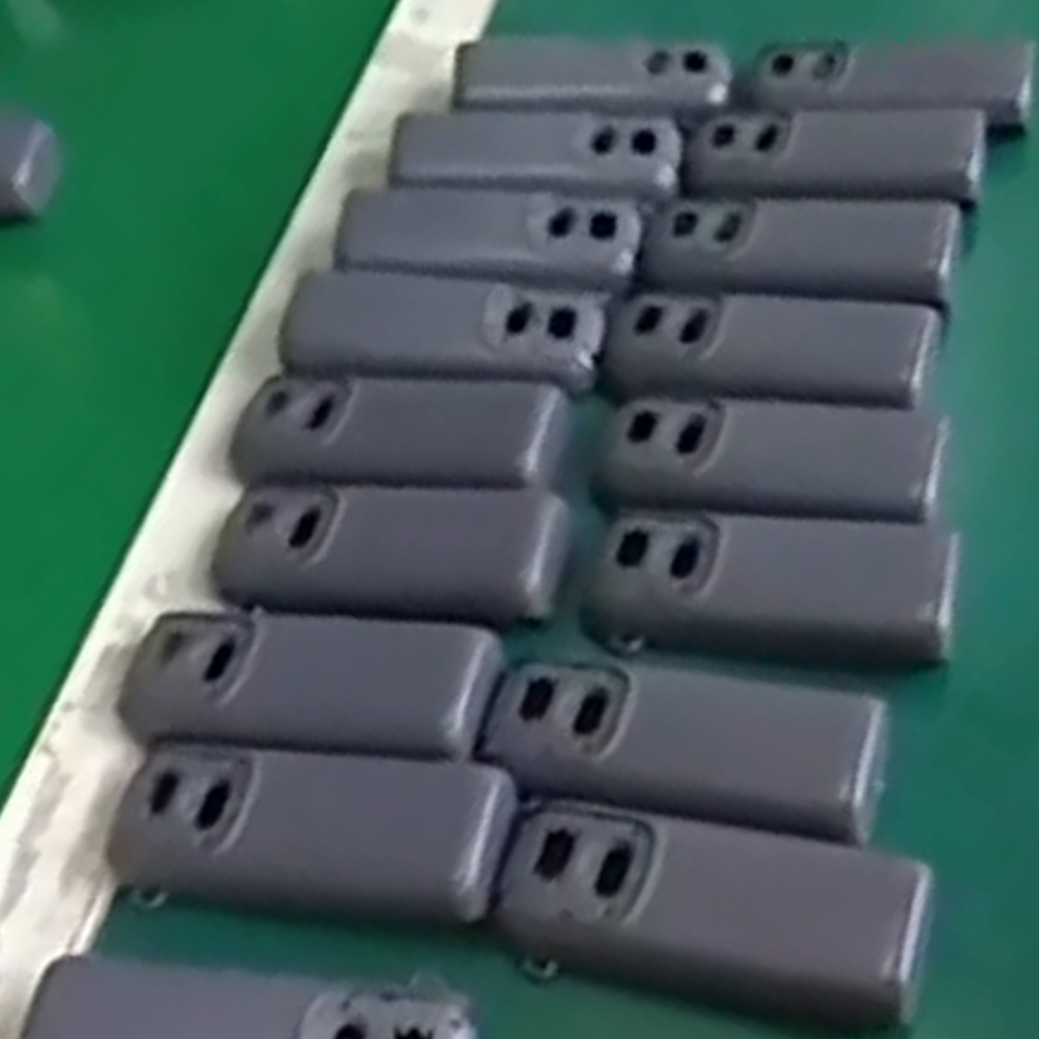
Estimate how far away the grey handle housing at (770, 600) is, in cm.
47.4
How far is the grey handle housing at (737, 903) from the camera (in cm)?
41.2
